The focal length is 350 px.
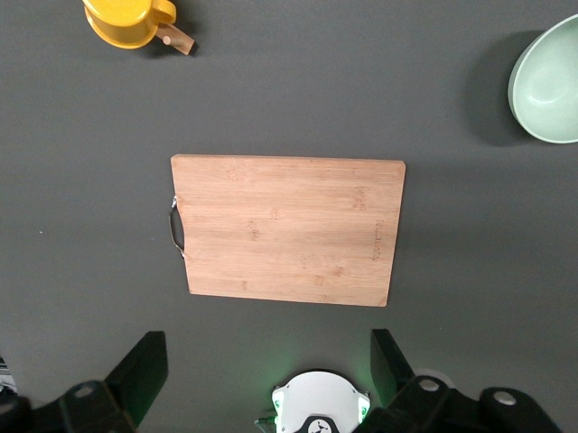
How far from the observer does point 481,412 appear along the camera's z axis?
3.82 inches

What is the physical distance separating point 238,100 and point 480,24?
1.014 ft

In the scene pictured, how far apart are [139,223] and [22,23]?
304mm

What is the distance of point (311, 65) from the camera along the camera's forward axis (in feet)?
1.465

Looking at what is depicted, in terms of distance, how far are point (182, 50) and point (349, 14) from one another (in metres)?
0.211

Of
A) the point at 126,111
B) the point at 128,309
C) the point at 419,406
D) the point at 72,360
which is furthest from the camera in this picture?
the point at 72,360

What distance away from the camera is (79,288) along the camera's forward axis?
0.626 meters

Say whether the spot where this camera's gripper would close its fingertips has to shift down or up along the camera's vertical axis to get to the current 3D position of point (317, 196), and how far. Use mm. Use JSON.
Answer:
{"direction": "up", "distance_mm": 97}

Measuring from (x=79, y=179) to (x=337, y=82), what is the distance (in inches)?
16.41

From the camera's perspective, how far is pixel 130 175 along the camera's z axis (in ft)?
1.740

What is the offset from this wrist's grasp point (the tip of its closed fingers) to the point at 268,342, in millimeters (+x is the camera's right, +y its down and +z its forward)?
(-31, 159, 468)

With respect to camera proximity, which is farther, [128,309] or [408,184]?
[128,309]

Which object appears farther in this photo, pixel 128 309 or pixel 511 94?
pixel 128 309

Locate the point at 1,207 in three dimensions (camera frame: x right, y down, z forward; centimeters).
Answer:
(-48.2, -2.1, 57.6)

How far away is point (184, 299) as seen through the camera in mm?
613

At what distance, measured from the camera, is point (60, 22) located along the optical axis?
45.5 centimetres

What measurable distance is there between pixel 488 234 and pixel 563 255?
11.8 cm

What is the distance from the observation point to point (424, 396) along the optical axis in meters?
0.099

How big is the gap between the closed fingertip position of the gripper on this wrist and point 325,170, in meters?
0.353

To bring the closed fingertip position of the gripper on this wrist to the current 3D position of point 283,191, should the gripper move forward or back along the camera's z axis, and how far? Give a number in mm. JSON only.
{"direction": "forward", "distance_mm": 341}

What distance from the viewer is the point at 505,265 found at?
52.9 cm

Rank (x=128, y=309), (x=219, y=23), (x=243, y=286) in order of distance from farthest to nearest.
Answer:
1. (x=128, y=309)
2. (x=243, y=286)
3. (x=219, y=23)

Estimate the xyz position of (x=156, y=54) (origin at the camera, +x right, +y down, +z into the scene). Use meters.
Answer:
(-0.179, -0.220, 0.459)

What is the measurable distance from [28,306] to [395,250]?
676mm

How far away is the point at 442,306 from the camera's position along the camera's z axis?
0.568 metres

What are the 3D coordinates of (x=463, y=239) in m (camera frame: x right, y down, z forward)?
(0.257, 0.029, 0.519)

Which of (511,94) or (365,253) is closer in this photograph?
(511,94)
